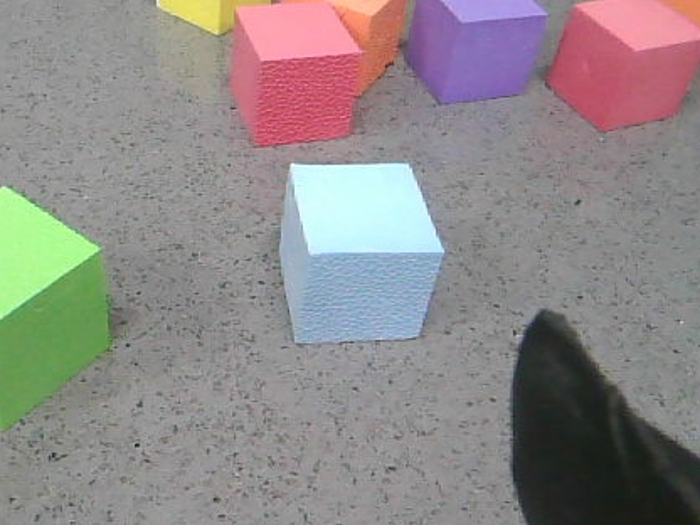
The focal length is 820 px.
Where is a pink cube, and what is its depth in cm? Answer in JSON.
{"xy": [295, 63], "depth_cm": 45.7}
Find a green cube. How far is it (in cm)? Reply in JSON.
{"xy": [0, 285], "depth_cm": 31.5}
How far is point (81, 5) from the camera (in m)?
0.599
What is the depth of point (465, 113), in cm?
53.3
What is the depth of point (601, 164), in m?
0.503
